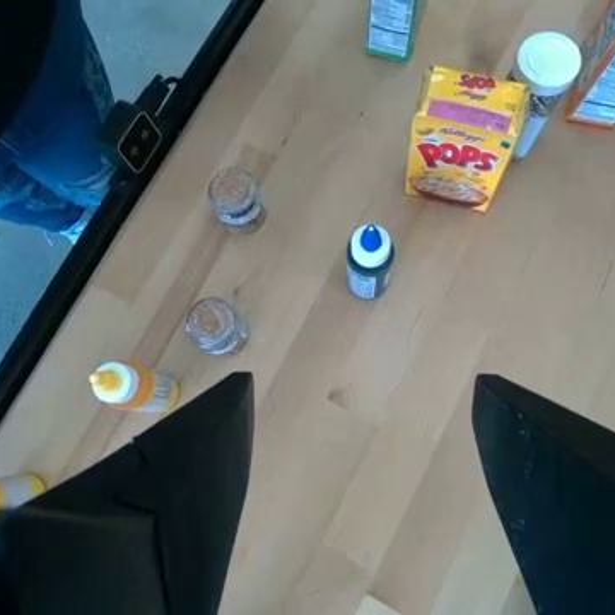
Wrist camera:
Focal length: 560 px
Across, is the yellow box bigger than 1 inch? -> Yes.
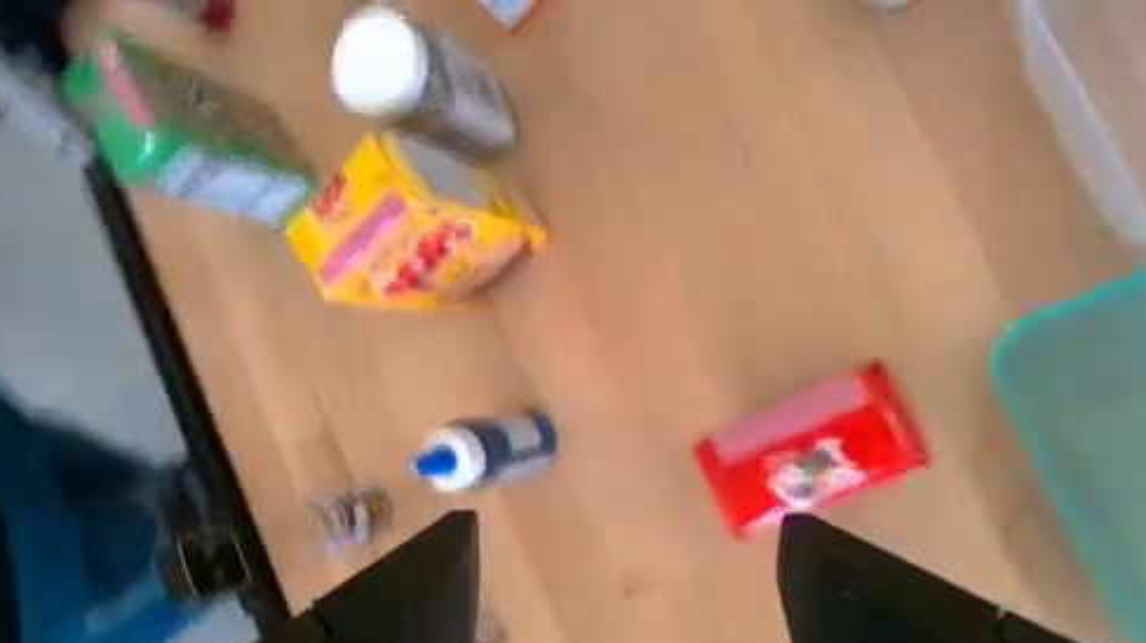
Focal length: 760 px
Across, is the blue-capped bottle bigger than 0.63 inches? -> Yes.
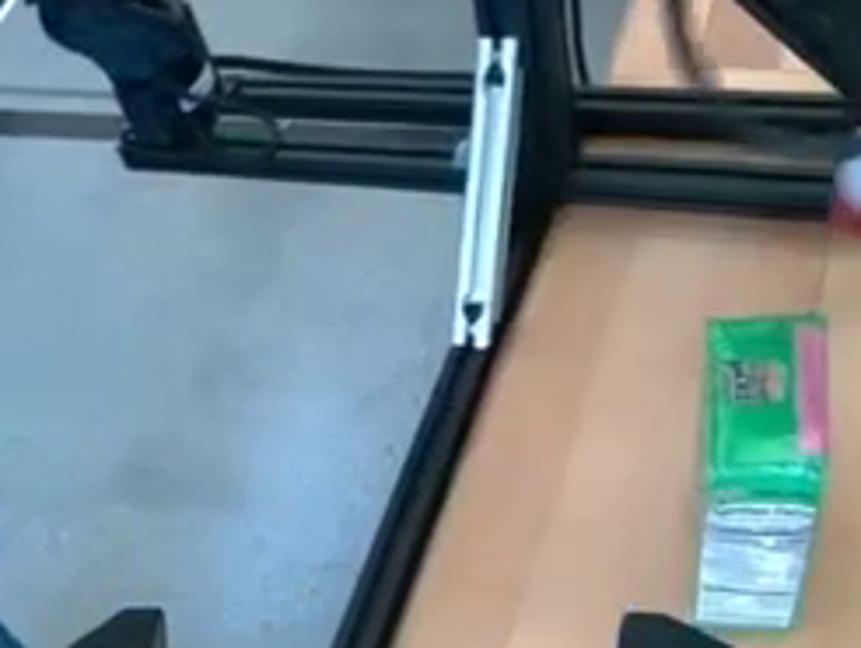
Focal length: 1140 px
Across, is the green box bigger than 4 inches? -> No.
